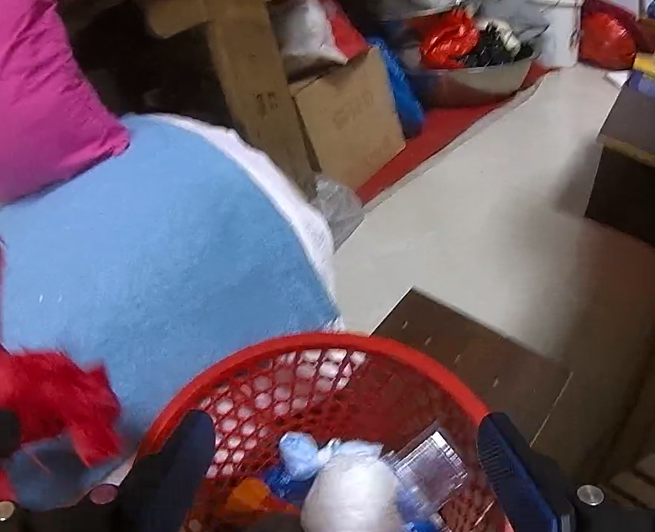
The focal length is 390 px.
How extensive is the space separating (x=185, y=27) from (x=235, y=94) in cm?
14.1

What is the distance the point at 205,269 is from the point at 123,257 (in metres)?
0.071

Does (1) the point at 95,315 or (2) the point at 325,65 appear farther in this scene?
(2) the point at 325,65

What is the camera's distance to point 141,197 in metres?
0.324

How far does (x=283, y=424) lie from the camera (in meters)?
0.293

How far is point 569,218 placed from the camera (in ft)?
2.373

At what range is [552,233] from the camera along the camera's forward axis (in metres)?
0.708

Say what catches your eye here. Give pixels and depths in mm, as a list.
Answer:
- white paper wad [352, 506]: 168 mm

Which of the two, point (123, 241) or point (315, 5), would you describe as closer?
point (123, 241)

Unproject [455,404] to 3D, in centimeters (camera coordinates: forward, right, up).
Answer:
(20.0, 7.1, -7.7)

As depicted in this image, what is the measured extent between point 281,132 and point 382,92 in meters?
0.366

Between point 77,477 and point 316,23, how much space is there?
2.501ft

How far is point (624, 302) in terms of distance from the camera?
554 mm

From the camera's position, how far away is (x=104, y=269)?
0.271 m

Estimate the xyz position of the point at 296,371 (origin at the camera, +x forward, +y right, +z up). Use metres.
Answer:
(0.265, -0.022, -0.073)

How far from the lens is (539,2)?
107.6 centimetres

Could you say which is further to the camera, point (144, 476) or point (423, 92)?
point (423, 92)

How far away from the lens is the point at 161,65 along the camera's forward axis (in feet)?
2.821
